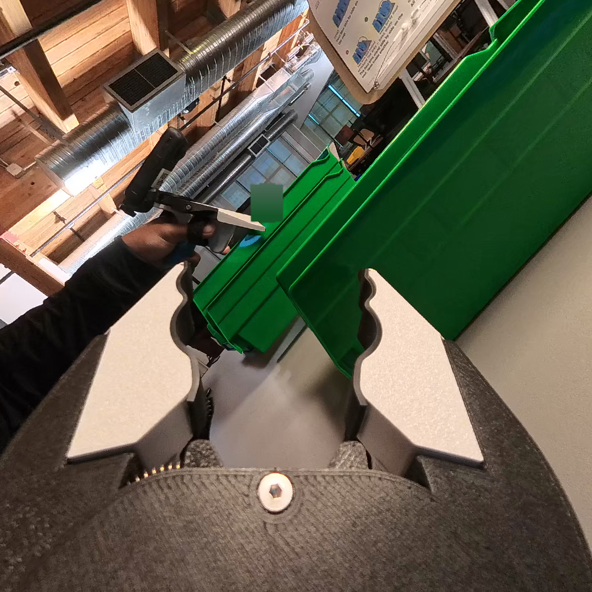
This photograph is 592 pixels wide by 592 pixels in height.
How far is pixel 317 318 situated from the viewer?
164 millimetres

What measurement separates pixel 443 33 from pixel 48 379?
22.380ft

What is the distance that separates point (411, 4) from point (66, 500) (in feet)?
2.23

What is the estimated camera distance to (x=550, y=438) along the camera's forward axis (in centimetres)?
11.8

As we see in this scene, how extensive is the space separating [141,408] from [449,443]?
69 millimetres

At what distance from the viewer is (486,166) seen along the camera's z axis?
0.17 metres

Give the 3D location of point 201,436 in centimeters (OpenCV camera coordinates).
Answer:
(-15.4, 22.3, 46.0)

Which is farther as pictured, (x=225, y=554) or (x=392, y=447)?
(x=392, y=447)

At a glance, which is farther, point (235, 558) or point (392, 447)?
point (392, 447)

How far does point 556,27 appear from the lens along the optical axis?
0.510ft

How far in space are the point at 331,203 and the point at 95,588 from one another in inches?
16.30

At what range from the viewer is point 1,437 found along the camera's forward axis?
1.013 ft

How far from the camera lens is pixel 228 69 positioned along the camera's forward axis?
3261 millimetres

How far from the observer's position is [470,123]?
15.8 cm

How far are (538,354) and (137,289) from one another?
432 mm

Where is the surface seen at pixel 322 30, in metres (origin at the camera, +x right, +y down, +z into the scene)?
(0.050, -0.536, 0.586)

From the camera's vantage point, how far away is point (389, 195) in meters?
0.16

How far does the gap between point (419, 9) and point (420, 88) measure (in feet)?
13.18

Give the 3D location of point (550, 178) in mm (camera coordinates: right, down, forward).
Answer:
(143, -67, 176)

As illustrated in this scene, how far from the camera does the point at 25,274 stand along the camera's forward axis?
260.6cm
